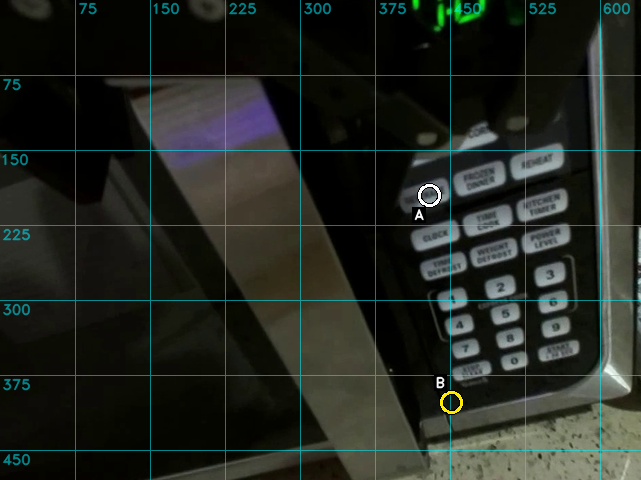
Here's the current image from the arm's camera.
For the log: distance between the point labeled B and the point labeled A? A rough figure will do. 0.11 meters.
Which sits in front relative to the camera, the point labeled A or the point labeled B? The point labeled A.
